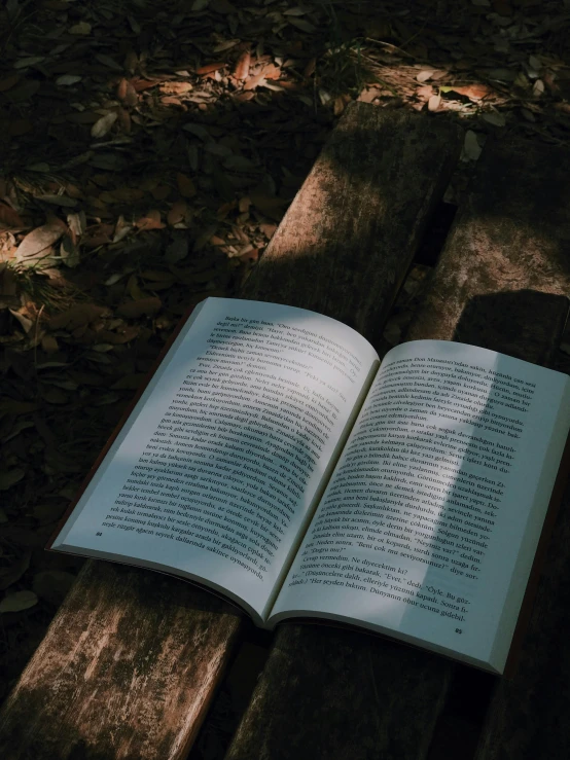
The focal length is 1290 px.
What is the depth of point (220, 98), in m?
1.426
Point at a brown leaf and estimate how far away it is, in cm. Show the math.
Location: (76, 317)
Edges: (49, 325), (105, 309)
Apparent size = √((105 − 49)² + (325 − 309)²) = 58 px
Actual size ≈ 5.4 cm
Depth = focal length × actual size ÷ apparent size = 1290 × 5.4 ÷ 58 = 120.1 cm
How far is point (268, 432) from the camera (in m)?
0.803
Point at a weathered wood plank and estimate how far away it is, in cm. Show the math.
Location: (359, 216)
Edges: (304, 306), (421, 115)
Apparent size = √((421 − 304)² + (306 − 115)²) = 224 px
Actual size ≈ 16.5 cm
Depth = focal length × actual size ÷ apparent size = 1290 × 16.5 ÷ 224 = 95.0 cm
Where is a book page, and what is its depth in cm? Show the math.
Location: (225, 446)
Edges: (139, 564), (324, 317)
Apparent size = √((324 − 139)² + (564 − 317)²) = 309 px
Actual size ≈ 19.2 cm
Depth = focal length × actual size ÷ apparent size = 1290 × 19.2 ÷ 309 = 80.2 cm
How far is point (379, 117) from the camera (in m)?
1.000
